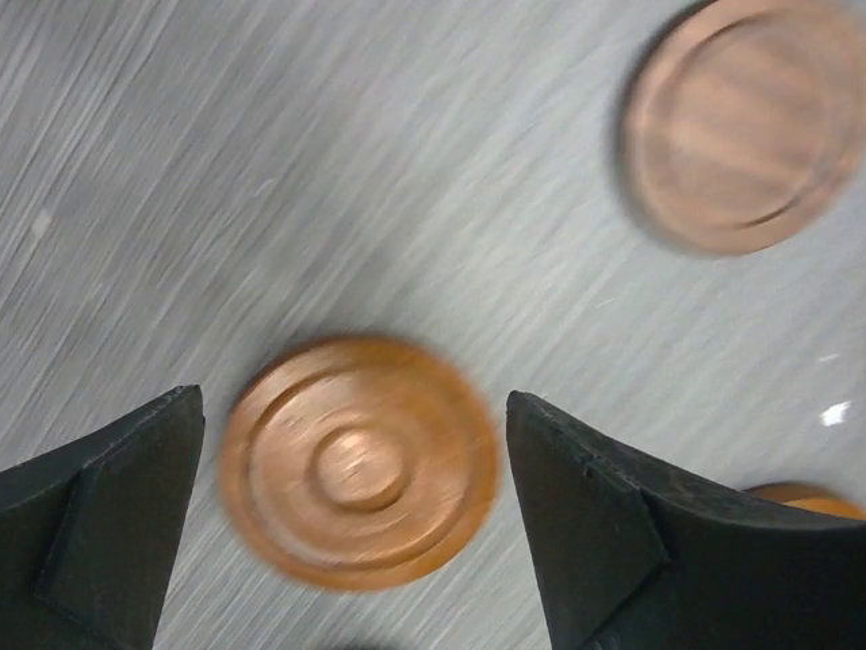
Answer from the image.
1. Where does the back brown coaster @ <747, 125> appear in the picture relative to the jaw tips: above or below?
Above.
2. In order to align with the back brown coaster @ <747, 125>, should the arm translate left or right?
right
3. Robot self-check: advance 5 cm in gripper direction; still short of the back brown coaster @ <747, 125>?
Yes.
